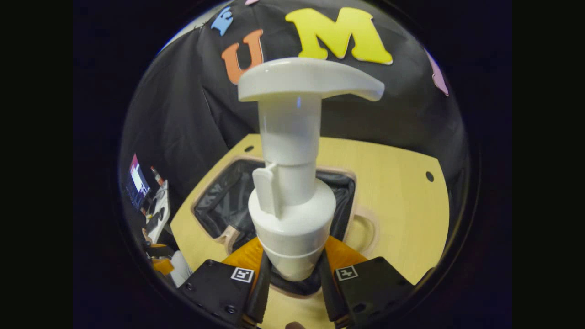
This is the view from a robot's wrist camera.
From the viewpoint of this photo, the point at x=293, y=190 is 6.6 cm away.
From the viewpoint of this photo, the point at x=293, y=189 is 6.6 cm away.
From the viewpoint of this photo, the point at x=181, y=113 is 57.5 cm away.
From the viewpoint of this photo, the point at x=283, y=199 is 6.9 cm away.
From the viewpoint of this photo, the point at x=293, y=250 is 7.5 cm away.
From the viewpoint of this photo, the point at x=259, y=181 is 6.4 cm away.
